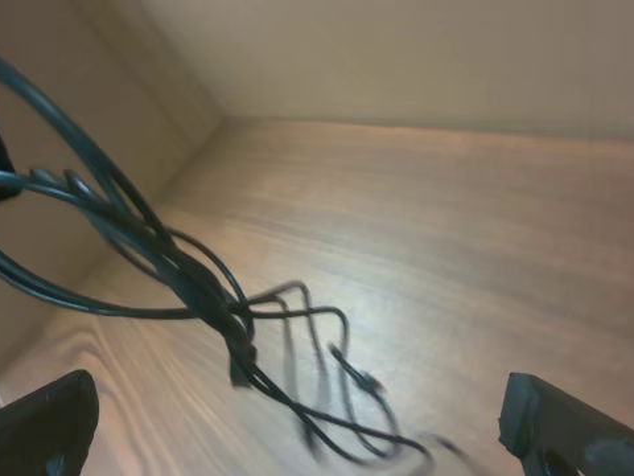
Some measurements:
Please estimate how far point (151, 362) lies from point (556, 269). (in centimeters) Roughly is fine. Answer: 58 centimeters
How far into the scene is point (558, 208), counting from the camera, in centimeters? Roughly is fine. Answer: 49 centimeters
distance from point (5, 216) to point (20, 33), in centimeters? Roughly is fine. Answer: 35 centimeters
